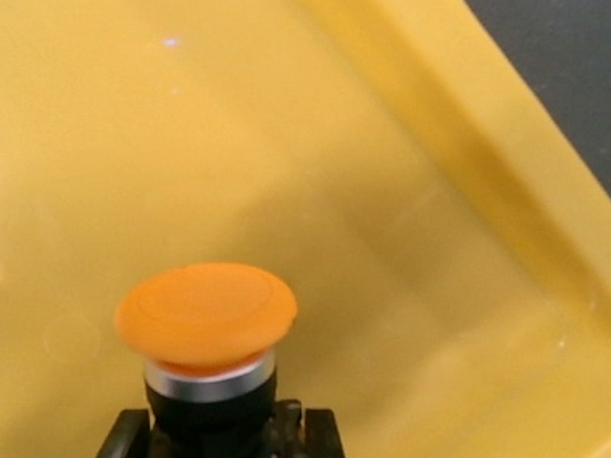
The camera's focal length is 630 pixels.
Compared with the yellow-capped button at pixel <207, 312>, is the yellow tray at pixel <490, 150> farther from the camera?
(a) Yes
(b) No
(a)
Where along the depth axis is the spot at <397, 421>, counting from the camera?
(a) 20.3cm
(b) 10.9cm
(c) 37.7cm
(a)
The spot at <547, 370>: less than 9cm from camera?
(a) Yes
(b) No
(b)
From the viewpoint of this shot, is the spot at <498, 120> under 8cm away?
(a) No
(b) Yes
(a)
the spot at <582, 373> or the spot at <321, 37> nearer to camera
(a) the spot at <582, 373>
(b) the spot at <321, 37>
(b)
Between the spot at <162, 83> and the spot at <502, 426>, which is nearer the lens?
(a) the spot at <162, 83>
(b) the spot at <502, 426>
(a)
